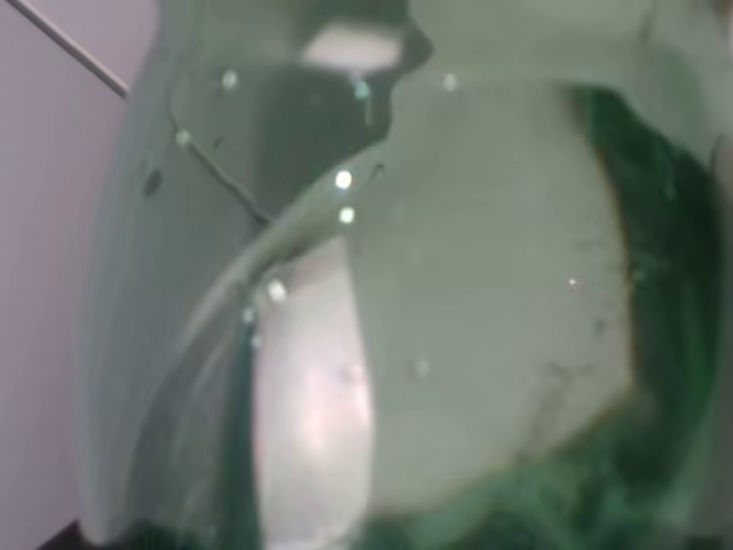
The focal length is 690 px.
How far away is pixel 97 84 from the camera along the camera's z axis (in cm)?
41.1

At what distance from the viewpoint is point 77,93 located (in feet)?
1.325

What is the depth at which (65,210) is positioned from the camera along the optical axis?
0.408 metres

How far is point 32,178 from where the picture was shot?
0.394 m

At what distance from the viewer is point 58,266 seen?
0.408m

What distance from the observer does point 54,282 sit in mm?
406

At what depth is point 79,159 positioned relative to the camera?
40.8cm

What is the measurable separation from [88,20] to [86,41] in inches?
0.47

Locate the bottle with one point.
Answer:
(457,321)

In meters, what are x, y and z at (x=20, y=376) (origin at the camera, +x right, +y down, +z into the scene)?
(-0.190, 0.058, 0.387)

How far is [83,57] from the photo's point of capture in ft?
1.323

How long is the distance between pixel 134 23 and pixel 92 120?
63 millimetres

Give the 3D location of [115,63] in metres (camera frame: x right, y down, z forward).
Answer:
(-0.148, -0.122, 0.415)
